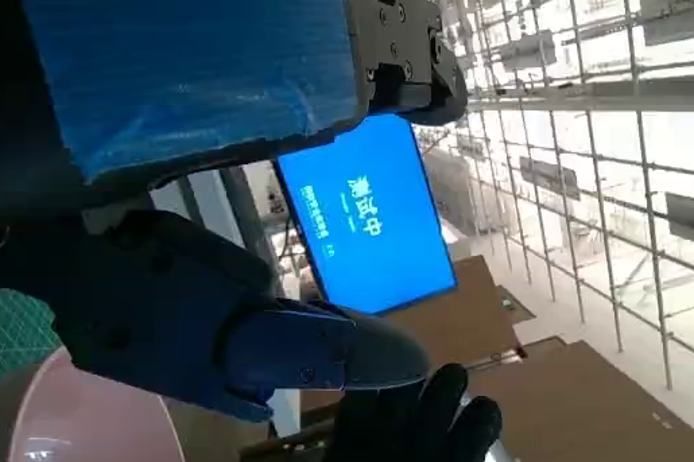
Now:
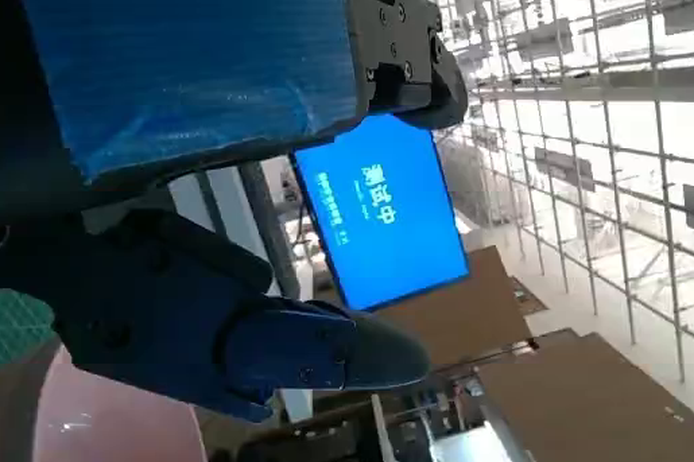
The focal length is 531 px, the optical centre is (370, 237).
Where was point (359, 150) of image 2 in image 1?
[345, 161]
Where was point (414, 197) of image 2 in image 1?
[400, 208]
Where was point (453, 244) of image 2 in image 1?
[440, 254]
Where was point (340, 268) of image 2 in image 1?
[327, 281]
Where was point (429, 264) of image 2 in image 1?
[416, 275]
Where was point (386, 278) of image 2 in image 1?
[373, 289]
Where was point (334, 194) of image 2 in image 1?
[320, 207]
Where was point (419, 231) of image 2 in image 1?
[406, 242]
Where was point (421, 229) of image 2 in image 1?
[407, 240]
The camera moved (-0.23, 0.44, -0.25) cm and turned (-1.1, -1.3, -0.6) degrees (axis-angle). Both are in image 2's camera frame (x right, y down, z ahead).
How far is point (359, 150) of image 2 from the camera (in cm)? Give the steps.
In image 1: (345, 161)
Lens distortion: small
With the camera's turn undone = (345, 161) rotated by (1.1, 1.3, 0.6) degrees = (358, 150)
Parallax in x = 358 - 359 = -1 px, too small to triangulate
Depth ≈ 133.8 cm
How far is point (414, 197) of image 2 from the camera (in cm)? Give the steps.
In image 1: (400, 208)
Lens distortion: small
With the camera's turn undone = (400, 208) rotated by (1.1, 1.3, 0.6) degrees = (413, 198)
Parallax in x = 413 - 414 = -1 px, too small to triangulate
Depth ≈ 138.8 cm
